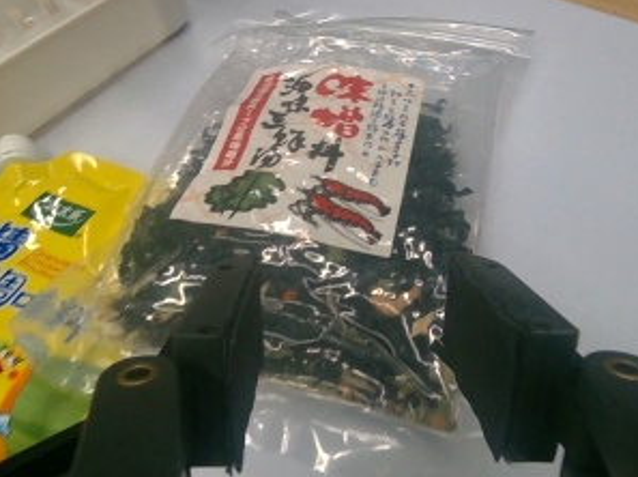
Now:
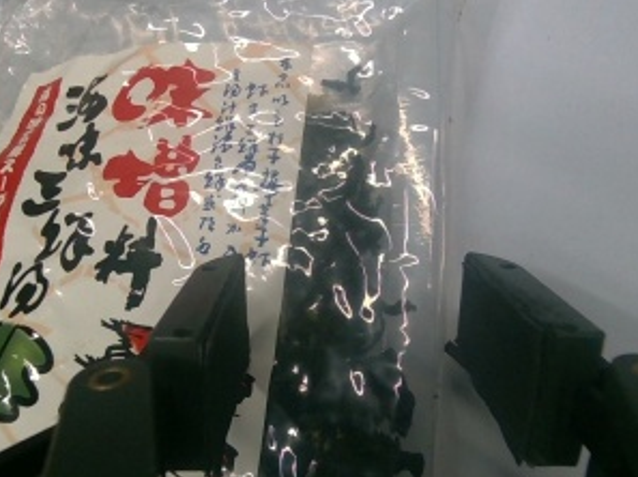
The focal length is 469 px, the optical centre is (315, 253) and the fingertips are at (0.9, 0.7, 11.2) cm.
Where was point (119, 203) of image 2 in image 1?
[320, 128]
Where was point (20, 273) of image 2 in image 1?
[262, 151]
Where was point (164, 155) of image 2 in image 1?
[345, 113]
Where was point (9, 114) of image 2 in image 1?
[245, 84]
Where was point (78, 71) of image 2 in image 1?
[290, 71]
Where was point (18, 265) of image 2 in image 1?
[260, 148]
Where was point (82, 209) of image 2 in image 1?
[299, 128]
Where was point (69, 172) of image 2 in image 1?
[289, 113]
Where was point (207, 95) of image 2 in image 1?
[369, 91]
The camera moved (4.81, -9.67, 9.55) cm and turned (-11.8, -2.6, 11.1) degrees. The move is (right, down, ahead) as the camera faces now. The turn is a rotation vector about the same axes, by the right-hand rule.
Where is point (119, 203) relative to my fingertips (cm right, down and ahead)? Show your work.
Same point in image 1: (320, 128)
Lens distortion: small
Corrected for the turn = (320, 128) rotated by (11.8, 2.6, -11.1) degrees = (306, 17)
Disparity in x = 306 - 119 = 187 px
Pixels from centre = 306 - 315 = -9 px
Depth = (focal length * move right - pixels from centre * move ahead) / disparity = (469 * 4.81 - (-9) * 9.55) / 187 = (2255.89 - (-85.95)) / 187 = 2341.84 / 187 = 12.5 cm
Right of the camera = (x - centre x) * depth / focal length = (119 - 315) * 12.5 / 469 = -5.2 cm
Down from the camera = (y - centre y) * depth / focal length = (203 - 253) * 12.5 / 469 = -1.3 cm
Offset = (right, down, depth) - fingertips = (-5.2, -1.3, 12.5) - (0.9, 0.7, 11.2) = (-6.1, -2.0, 1.3) cm
Between the fingers? no
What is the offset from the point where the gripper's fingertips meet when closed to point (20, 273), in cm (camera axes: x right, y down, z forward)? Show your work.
Same point in image 1: (262, 151)
Lens distortion: small
Corrected for the turn = (262, 151) rotated by (11.8, 2.6, -11.1) degrees = (251, 56)
Disparity in x = 251 - 20 = 231 px
Pixels from centre = 251 - 315 = -64 px
Depth = (focal length * move right - pixels from centre * move ahead) / disparity = (469 * 4.81 - (-64) * 9.55) / 231 = (2255.89 - (-611.2)) / 231 = 2867.09 / 231 = 12.4 cm
Right of the camera = (x - centre x) * depth / focal length = (20 - 315) * 12.4 / 469 = -7.8 cm
Down from the camera = (y - centre y) * depth / focal length = (273 - 253) * 12.4 / 469 = 0.5 cm
Offset = (right, down, depth) - fingertips = (-7.8, 0.5, 12.4) - (0.9, 0.7, 11.2) = (-8.7, -0.2, 1.2) cm
Between the fingers? no
